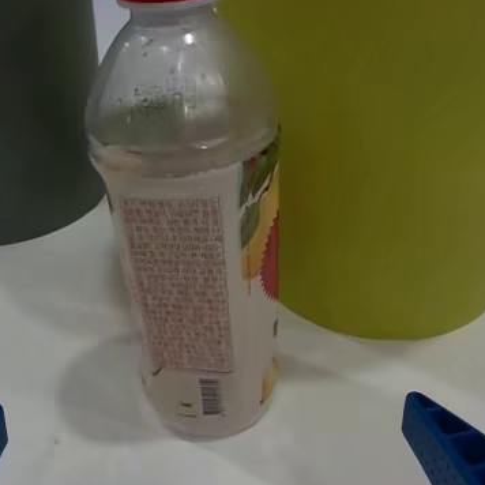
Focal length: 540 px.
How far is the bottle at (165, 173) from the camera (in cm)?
18.2
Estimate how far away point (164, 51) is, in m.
0.16
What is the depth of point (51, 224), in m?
0.40
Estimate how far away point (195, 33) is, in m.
0.16
